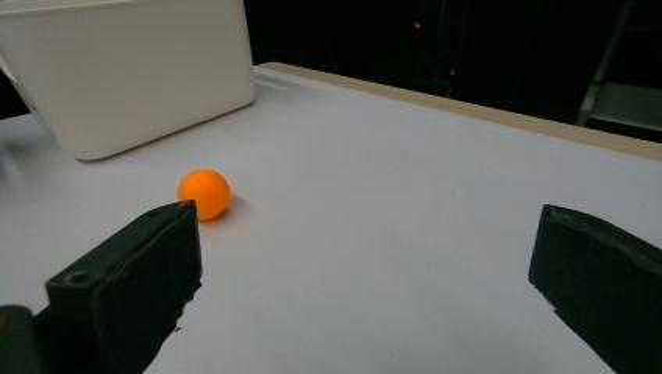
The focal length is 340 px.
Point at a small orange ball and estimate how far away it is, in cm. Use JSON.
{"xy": [203, 187], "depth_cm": 25.6}
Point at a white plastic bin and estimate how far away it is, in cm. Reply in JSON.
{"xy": [127, 69], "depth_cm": 34.7}
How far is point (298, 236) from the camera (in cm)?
25.2
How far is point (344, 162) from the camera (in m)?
0.34
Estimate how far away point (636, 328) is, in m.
0.06
